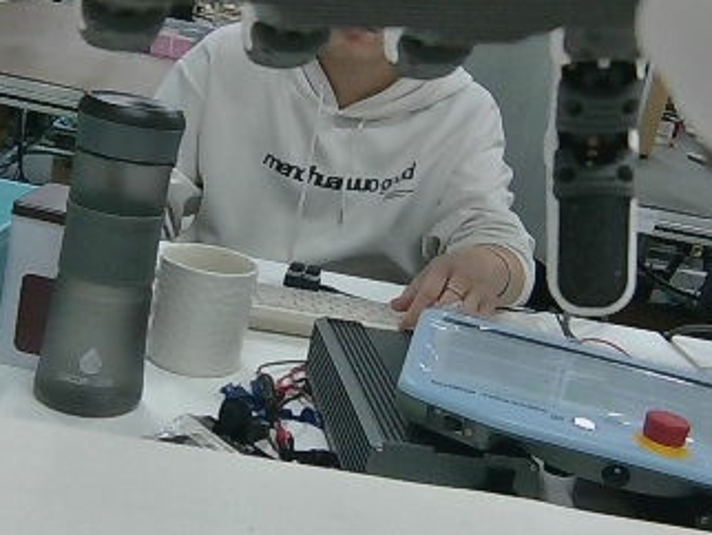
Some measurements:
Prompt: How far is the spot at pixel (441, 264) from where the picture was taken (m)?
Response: The z-distance from the camera to the spot at pixel (441, 264) is 1.064 meters.

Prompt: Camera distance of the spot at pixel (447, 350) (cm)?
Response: From where the picture was taken, the spot at pixel (447, 350) is about 76.8 centimeters away.

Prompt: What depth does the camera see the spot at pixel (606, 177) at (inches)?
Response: Measured from the camera, the spot at pixel (606, 177) is 7.8 inches away.

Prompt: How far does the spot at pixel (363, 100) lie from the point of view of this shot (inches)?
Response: In this image, the depth of the spot at pixel (363, 100) is roughly 55.4 inches.

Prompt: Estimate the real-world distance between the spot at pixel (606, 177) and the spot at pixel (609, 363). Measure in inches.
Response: The direct distance between the spot at pixel (606, 177) and the spot at pixel (609, 363) works out to 25.2 inches.

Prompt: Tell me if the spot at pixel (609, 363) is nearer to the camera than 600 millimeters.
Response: No

